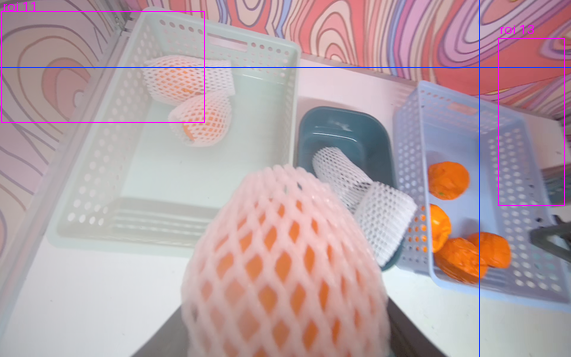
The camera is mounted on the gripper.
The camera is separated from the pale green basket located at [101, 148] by 26 cm.
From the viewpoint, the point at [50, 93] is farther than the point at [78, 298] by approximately 6 cm.
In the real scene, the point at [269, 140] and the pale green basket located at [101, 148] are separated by 24 cm, point to point.
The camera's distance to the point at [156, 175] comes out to 32 cm.
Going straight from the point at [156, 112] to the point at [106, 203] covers 16 cm.
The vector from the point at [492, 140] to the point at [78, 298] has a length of 81 cm.
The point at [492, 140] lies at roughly 46 cm from the camera.
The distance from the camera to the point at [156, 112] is 35 cm.
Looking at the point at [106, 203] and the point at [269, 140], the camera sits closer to the point at [106, 203].
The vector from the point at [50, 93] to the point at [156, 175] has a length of 21 cm.
